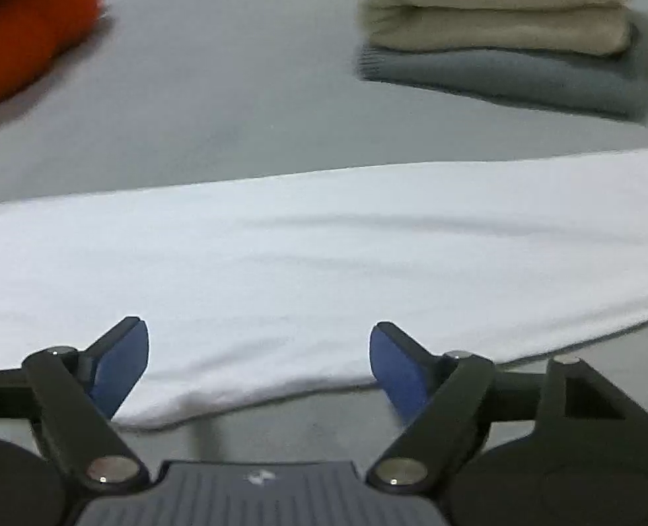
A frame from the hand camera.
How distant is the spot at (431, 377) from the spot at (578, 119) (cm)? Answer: around 25.2 centimetres
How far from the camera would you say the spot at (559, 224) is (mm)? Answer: around 224 millimetres
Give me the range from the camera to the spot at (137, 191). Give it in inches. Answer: around 11.1 inches
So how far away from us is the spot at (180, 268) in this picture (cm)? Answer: around 23.6 centimetres
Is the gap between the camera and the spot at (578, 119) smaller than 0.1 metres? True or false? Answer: false
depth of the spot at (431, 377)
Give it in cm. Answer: around 10.2 centimetres
